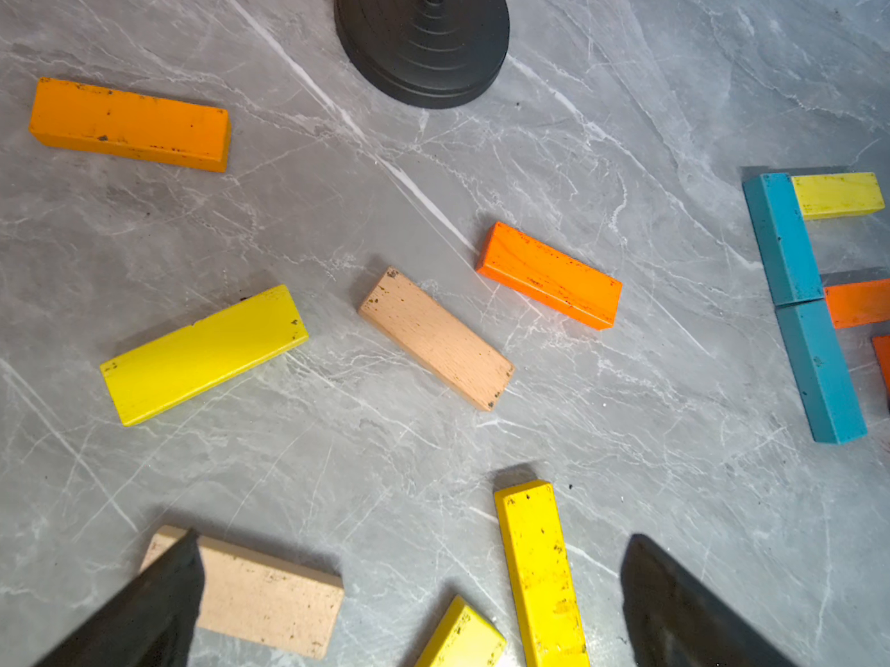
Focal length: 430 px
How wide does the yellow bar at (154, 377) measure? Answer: Around 29mm.
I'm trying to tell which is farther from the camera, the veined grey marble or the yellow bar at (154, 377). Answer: The veined grey marble.
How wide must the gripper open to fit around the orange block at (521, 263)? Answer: Around 32mm.
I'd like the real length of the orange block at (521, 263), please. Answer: Around 89mm.
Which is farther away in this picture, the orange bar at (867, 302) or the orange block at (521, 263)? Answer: The orange bar.
